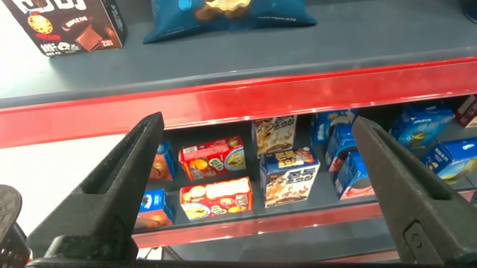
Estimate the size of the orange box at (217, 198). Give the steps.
True span ≈ 15.4 cm
Edges: (181, 204), (252, 193)
Span in pixels = √((252 − 181)² + (204 − 193)²) = 72 px
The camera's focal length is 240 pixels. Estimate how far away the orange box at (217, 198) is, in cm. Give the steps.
Depth = focal length × true span ÷ span in pixels = 240 × 15.4 ÷ 72 = 51.3 cm
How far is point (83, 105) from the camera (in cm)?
24.4
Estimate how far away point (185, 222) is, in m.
0.573
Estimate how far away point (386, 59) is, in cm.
25.1
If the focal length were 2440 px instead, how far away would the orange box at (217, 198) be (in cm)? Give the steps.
Depth = focal length × true span ÷ span in pixels = 2440 × 15.4 ÷ 72 = 521.9 cm
